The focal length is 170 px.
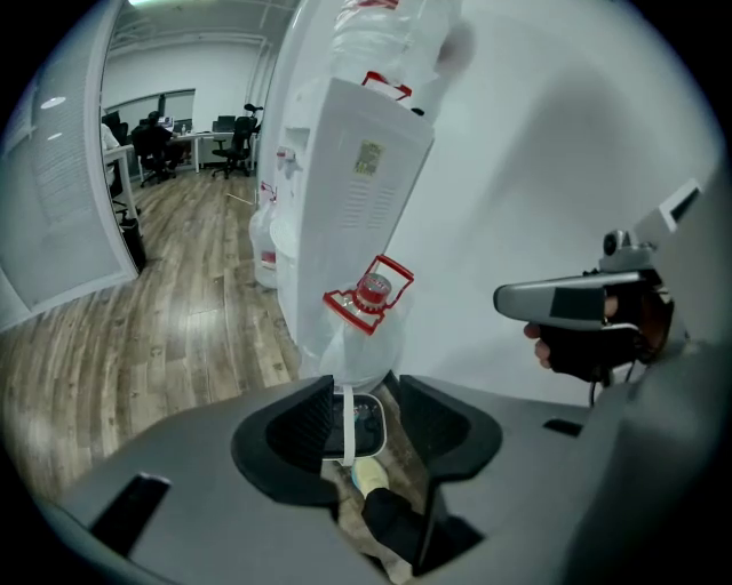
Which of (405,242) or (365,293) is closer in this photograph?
(365,293)

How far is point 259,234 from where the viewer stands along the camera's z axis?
25.81 inches

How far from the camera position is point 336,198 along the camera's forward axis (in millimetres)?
336

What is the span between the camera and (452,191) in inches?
13.28

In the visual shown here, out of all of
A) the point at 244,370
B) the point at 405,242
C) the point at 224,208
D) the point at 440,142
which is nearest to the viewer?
the point at 440,142

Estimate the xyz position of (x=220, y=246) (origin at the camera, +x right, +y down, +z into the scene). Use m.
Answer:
(-1.045, -0.339, 1.016)

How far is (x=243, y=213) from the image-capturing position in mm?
1435

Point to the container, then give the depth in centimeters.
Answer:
(368,426), 45.7 centimeters

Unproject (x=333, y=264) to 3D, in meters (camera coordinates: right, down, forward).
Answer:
(-0.088, -0.080, 0.475)

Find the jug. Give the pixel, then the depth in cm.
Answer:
(368, 301), 34.1 cm

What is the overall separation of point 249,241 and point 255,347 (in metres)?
0.89

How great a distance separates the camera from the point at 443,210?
36.9cm

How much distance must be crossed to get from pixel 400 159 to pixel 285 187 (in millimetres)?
280

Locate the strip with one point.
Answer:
(345, 422)

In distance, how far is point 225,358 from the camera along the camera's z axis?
577mm

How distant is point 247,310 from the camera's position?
76.5 cm

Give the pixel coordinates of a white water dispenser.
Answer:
(366, 184)

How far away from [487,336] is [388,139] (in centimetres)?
48.0

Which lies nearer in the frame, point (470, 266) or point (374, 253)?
point (470, 266)

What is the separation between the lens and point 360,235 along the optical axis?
1.486 ft

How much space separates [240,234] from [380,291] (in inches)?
55.40
